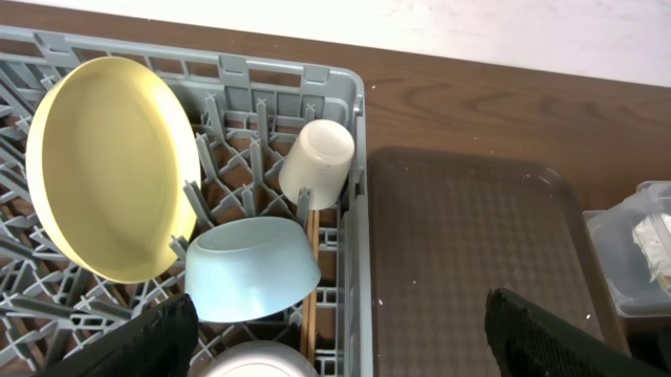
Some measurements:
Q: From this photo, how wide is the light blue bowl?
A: 103 millimeters
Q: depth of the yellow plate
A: 283 millimeters
